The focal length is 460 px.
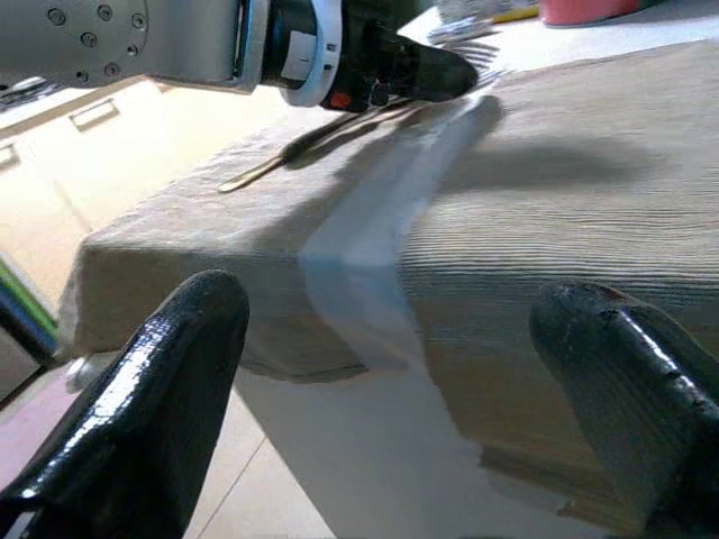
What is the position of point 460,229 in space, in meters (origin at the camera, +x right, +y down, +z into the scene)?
(0.036, -0.013, 0.161)

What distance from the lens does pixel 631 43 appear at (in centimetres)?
27.4

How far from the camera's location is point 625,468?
7.3 centimetres

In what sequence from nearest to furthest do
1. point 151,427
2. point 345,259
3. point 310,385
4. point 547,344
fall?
point 151,427 → point 547,344 → point 345,259 → point 310,385

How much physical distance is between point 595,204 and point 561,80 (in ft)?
0.462

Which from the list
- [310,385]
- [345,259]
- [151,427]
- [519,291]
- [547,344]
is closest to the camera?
[151,427]

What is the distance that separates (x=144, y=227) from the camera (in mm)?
264

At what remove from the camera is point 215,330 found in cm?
7.9

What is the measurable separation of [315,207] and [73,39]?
0.113m

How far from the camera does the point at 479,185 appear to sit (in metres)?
0.183

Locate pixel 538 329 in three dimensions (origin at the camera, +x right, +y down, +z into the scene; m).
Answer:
(0.040, 0.014, 0.100)

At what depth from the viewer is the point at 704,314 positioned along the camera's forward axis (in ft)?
0.387

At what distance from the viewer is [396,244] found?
16.7 centimetres

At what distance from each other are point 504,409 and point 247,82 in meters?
0.187

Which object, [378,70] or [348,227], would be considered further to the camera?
[378,70]

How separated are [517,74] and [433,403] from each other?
21.2cm

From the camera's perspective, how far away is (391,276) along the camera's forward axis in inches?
6.47

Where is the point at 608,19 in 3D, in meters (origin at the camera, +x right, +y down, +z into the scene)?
(0.186, -0.184, 0.335)

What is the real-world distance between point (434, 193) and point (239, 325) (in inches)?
4.66

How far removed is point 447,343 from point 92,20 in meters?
0.182

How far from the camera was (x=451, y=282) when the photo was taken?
152 mm

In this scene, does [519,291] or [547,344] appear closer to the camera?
[547,344]

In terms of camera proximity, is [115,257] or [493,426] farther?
[115,257]
